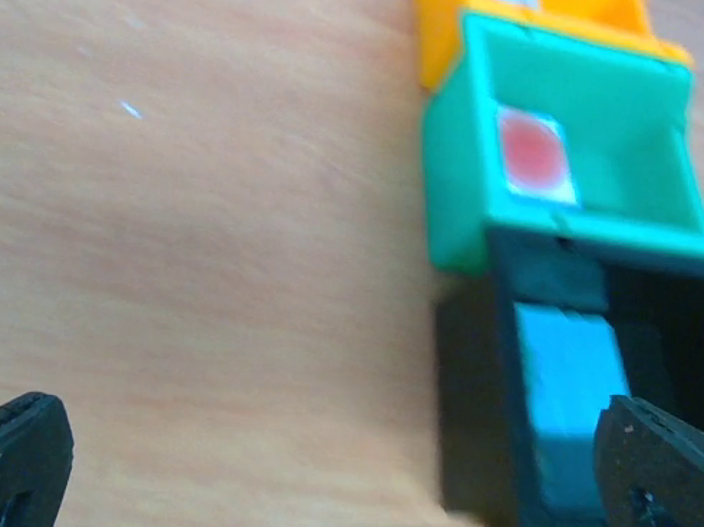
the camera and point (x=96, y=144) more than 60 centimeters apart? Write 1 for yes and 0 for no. 0
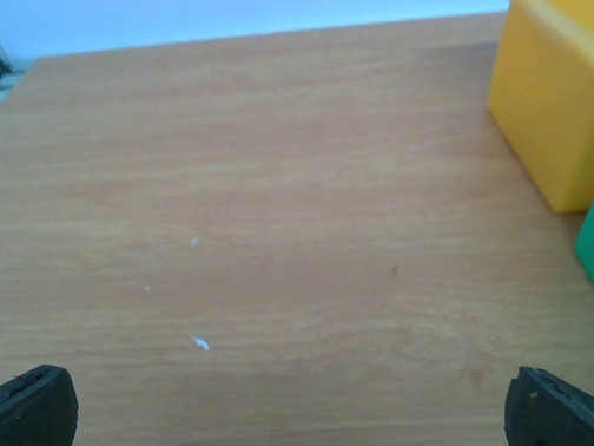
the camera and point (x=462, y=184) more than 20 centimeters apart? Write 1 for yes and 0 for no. 1
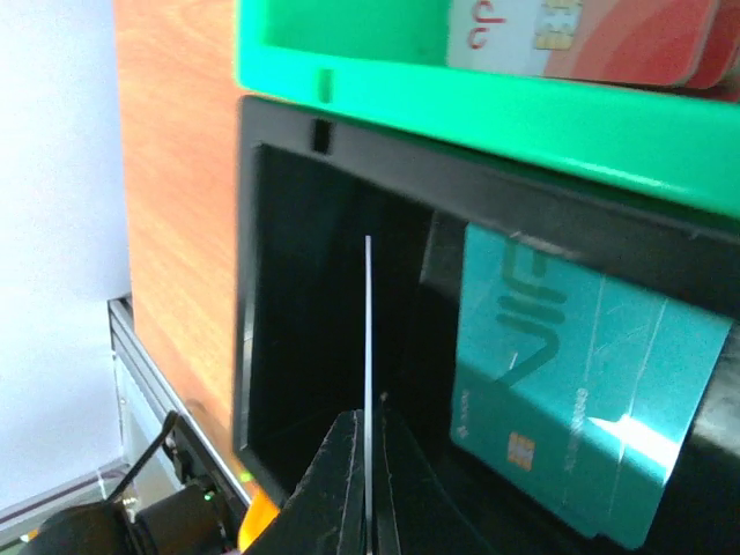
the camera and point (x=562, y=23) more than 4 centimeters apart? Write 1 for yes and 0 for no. 1
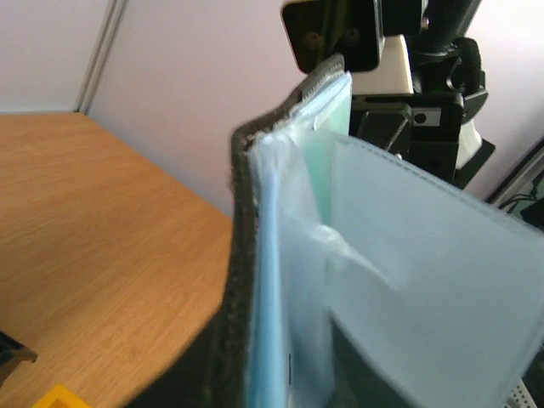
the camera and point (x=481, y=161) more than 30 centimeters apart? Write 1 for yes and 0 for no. 1
